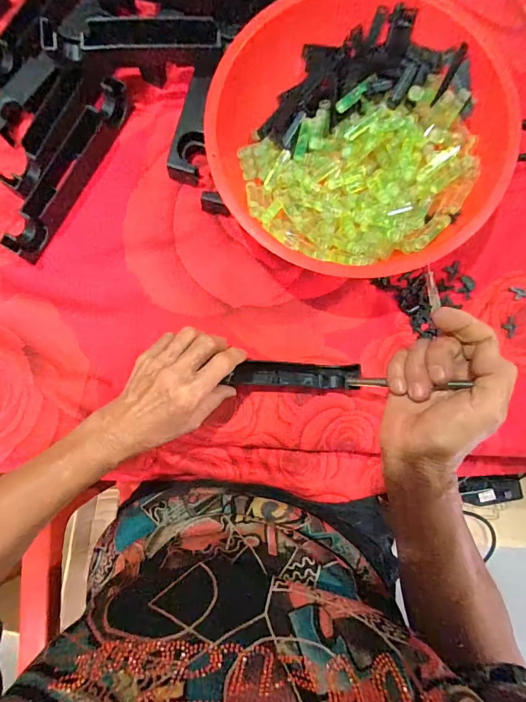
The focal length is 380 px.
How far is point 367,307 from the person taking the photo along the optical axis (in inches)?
15.69

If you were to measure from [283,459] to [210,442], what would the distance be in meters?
0.087

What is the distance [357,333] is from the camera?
0.396m

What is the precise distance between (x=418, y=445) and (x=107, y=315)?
30.3 cm

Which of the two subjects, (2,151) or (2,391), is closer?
(2,391)

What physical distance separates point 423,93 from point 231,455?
0.370 metres

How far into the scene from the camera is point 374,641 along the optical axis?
21.9 centimetres

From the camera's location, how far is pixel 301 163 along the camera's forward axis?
1.286 ft

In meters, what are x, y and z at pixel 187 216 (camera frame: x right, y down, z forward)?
(-0.079, -0.131, 0.396)

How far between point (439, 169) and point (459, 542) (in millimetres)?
308

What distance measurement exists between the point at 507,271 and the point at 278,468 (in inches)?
11.94

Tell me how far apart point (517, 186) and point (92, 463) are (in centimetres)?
48.2

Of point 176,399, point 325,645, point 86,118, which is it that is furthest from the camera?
point 86,118

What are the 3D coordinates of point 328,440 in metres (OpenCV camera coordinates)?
(0.063, 0.093, 0.380)

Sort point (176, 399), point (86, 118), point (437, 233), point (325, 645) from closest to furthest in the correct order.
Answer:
point (325, 645)
point (176, 399)
point (437, 233)
point (86, 118)

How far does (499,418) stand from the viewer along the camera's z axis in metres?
0.258

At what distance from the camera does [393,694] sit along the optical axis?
0.636 feet

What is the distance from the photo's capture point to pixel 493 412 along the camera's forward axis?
0.849 feet

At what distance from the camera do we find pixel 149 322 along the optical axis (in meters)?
0.380

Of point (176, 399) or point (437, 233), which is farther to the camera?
point (437, 233)

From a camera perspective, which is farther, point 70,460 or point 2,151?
point 2,151

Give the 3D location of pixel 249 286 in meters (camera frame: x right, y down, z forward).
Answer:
(-0.016, -0.060, 0.387)

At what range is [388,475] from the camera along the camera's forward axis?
0.998 ft
